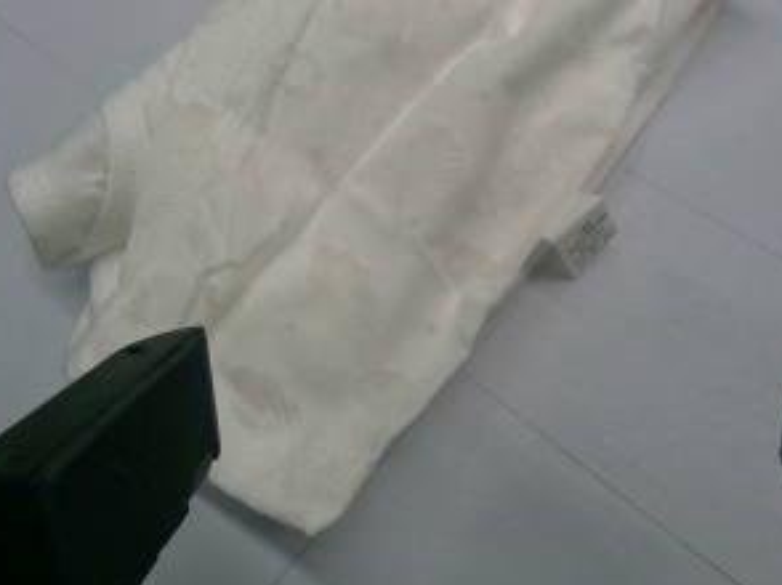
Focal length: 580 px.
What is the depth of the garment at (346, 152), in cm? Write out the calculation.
Physical size ≈ 11.6 cm
Edge pixels: (192, 33), (512, 280)
Size in pixels = √((512 − 192)² + (280 − 33)²) = 404 px
Depth = focal length × physical size ÷ size in pixels = 580 × 11.6 ÷ 404 = 16.7 cm
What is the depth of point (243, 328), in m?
0.156
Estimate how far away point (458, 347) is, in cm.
15.7
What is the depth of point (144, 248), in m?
0.157
